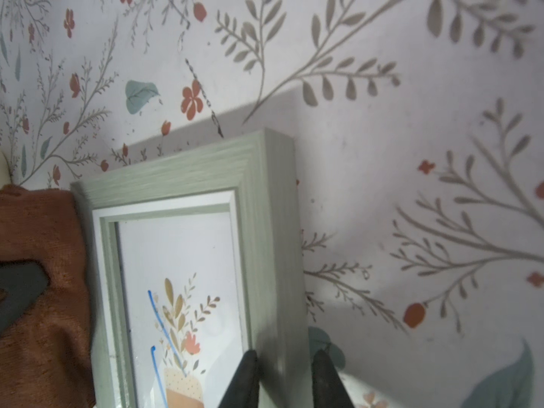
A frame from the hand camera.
Compute the lateral displacement of the small brown soft fabric cloth at (33, 379) from the center of the fingertips. In cm, please. Answer in JSON. Positive means right.
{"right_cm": -13.4}
Along the hand's up/down axis, how far is the small brown soft fabric cloth at (33, 379) from the gripper's pointing line (cm)? Answer in JSON. Count up as positive.
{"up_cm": -4.1}
The small brown soft fabric cloth at (33, 379): still ahead of the fingertips after they advance 1 cm in the direction they face? Answer in JSON.
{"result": true}
